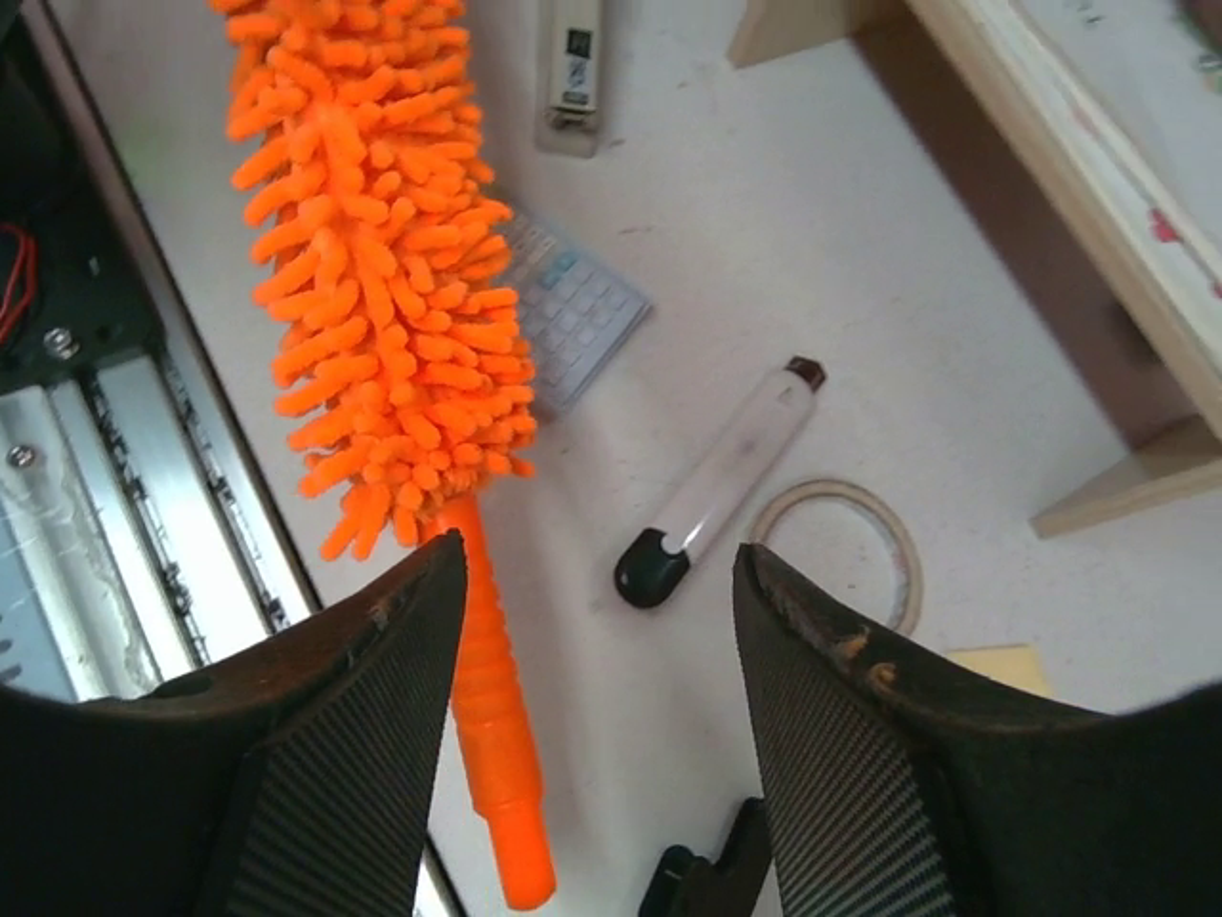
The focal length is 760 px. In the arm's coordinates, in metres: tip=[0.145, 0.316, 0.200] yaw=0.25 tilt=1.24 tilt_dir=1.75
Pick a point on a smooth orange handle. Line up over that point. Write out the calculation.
Smooth orange handle: pixel (485, 702)
Where the gripper would land: (511, 656)
Error right in the image ≈ -0.014 m
Error up in the image ≈ -0.023 m
Image right, in the arm's axes = (cos(yaw), sin(yaw)) = (cos(0.25), sin(0.25)) = (0.969, 0.247)
Image up, in the arm's axes = (-sin(yaw), cos(yaw)) = (-0.247, 0.969)
Move = error right × image right + error up × image up = -0.014 × (0.969, 0.247) + (-0.023) × (-0.247, 0.969) = (-0.008, -0.026) m
New position = tip + move = (0.145, 0.316) + (-0.008, -0.026) = (0.137, 0.290) m
Length of the move = √((-0.008)² + (-0.026)²) = 0.027 m
Lined up before the move (within 0.02 m)? 0.027 ≥ 0.02, so no
